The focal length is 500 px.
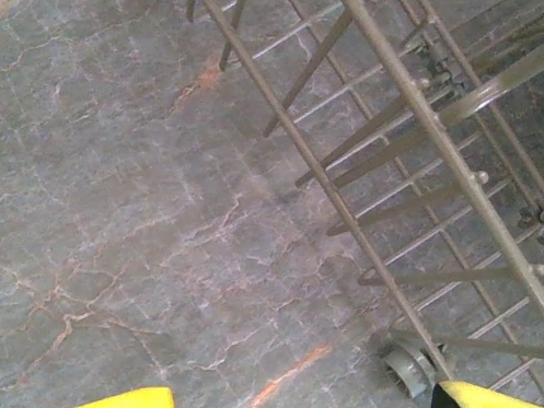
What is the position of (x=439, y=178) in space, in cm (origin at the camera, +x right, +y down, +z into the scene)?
(10.6, -1.6, 31.1)

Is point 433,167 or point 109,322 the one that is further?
point 433,167

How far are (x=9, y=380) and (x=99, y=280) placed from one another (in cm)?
6.2

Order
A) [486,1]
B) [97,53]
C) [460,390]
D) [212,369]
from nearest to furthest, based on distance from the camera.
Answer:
[460,390] < [212,369] < [97,53] < [486,1]

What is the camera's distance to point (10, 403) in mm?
238

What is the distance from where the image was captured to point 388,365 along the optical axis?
0.878 ft

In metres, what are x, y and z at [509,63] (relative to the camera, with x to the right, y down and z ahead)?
(0.163, -0.096, 0.337)

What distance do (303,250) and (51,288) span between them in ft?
0.43

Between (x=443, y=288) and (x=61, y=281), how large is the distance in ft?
0.66

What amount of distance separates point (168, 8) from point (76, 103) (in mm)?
77

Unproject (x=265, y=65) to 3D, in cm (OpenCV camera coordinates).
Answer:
(-0.3, -8.2, 29.9)

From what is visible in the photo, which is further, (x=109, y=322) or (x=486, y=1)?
(x=486, y=1)

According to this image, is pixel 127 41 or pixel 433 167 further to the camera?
pixel 433 167

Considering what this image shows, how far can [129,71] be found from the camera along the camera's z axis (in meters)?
0.28

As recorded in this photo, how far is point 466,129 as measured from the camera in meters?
0.32

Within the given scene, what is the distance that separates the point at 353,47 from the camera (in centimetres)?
31.4

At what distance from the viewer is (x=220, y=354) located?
262mm

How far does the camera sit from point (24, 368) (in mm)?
242

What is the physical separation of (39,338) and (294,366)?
0.427 feet

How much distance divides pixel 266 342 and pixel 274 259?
0.150ft

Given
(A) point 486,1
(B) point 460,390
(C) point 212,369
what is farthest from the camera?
(A) point 486,1

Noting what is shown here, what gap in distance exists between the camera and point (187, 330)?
0.26 meters

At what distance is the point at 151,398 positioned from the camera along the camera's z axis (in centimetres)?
8.4
